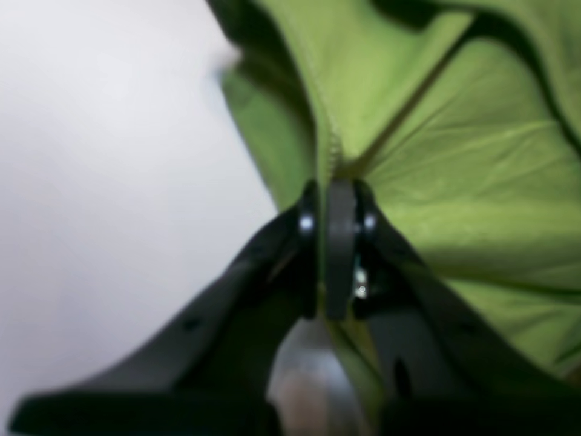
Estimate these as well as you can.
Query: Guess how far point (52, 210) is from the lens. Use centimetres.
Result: 13.6 centimetres
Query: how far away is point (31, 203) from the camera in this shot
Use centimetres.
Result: 13.5 centimetres
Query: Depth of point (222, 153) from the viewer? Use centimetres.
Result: 14.7 centimetres
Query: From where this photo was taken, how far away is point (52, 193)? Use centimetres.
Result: 13.6 centimetres
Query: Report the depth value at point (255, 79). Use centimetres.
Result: 14.2 centimetres
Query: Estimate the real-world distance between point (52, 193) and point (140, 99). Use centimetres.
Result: 4.9 centimetres
